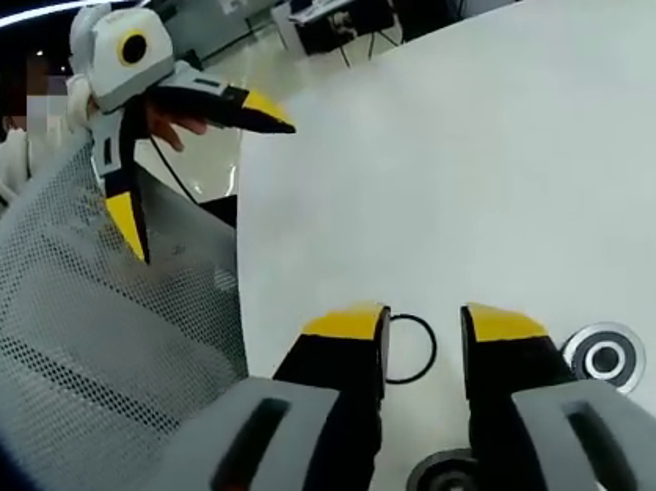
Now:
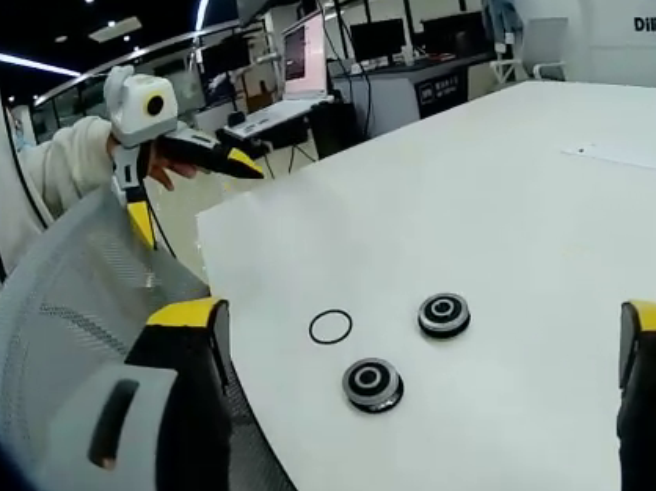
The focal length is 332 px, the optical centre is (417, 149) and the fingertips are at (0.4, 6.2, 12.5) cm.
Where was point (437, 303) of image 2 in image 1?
[596, 349]
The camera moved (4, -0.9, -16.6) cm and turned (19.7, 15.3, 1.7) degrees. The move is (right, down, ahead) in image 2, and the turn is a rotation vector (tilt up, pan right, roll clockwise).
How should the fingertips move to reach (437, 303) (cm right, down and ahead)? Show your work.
In image 1: (596, 349)
Lens distortion: too large to triangulate
Depth by eye: about 26.0 cm
Right of the camera: about 1.7 cm
Down from the camera: about 13.0 cm
From the fingertips = (right, down, depth) - fingertips = (1.7, 13.0, 26.0) - (0.4, 6.2, 12.5) = (1.3, 6.8, 13.5) cm
Between the fingers? no
